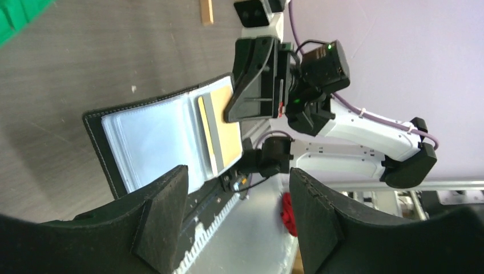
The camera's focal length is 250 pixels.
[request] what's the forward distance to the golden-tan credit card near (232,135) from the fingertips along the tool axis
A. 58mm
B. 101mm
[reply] B
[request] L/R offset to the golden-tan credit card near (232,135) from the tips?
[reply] 9mm to the left.
